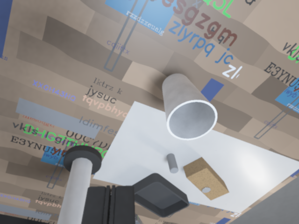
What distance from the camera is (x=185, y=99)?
0.30 metres

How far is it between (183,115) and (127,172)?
0.26 meters

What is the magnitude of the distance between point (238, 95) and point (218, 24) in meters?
0.16

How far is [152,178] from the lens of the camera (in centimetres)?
54.7

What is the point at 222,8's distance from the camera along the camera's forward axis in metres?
0.34

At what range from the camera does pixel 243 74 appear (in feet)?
1.36

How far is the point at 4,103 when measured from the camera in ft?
1.28

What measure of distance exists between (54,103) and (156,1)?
0.27 metres

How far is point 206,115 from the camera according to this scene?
0.35 m

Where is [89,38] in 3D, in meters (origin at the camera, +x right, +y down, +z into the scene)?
(-0.102, -0.123, 0.341)

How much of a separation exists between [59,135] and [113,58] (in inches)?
8.56

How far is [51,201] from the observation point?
58.6 centimetres

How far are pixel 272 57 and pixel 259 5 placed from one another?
4.08 inches

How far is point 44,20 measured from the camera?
31.6 centimetres

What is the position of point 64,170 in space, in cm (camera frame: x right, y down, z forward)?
(-21.8, 15.0, 51.7)

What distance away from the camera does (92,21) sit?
326 millimetres

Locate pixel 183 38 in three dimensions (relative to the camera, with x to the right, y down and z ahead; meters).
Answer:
(0.057, -0.126, 0.361)
